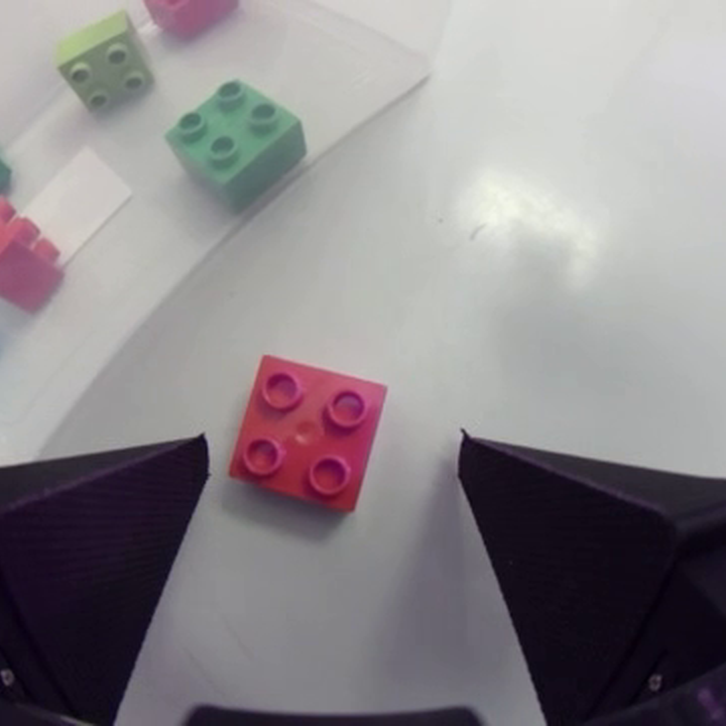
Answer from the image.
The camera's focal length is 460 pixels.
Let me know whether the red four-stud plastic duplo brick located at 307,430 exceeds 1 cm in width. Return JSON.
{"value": true}
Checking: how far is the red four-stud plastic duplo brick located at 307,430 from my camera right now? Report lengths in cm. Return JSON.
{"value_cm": 10.7}
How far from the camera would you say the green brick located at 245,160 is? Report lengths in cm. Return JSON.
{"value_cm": 13.1}
